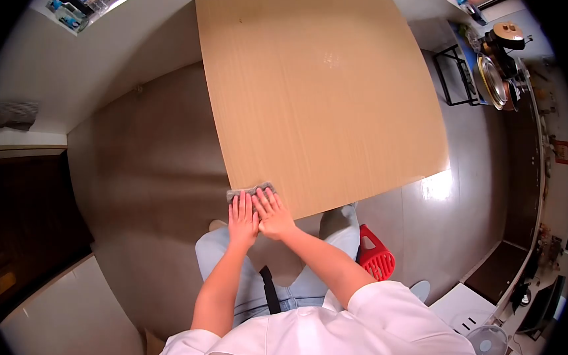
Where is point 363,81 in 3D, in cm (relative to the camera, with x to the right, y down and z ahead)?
(27.0, -32.8, 59.4)

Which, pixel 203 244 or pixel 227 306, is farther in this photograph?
pixel 203 244

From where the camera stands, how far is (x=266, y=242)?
44.16 inches

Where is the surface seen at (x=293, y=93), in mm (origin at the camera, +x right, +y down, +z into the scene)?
(30, -251, 569)

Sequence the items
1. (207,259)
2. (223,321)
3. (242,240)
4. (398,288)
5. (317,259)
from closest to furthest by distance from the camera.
(398,288), (223,321), (317,259), (242,240), (207,259)

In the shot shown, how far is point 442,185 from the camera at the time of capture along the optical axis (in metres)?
1.241

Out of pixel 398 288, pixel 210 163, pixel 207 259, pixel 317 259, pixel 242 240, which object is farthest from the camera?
pixel 210 163

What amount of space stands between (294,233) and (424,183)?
4.226 ft

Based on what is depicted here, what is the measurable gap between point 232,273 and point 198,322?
134 millimetres

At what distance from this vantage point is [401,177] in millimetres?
634

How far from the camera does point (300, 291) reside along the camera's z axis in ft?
1.603

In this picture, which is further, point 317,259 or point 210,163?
point 210,163

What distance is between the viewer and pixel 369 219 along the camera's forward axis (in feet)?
3.973

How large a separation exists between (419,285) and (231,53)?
194.1 cm

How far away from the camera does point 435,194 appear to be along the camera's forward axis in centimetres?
122.5

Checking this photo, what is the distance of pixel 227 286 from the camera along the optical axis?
0.330m

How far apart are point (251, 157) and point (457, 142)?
1692 millimetres

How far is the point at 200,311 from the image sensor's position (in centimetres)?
27.1

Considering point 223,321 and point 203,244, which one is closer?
point 223,321

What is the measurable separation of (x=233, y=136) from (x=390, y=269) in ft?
3.287

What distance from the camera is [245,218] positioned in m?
0.556

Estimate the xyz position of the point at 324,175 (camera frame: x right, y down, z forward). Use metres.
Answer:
(0.119, -0.008, 0.596)

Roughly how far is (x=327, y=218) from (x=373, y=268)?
15.68 inches
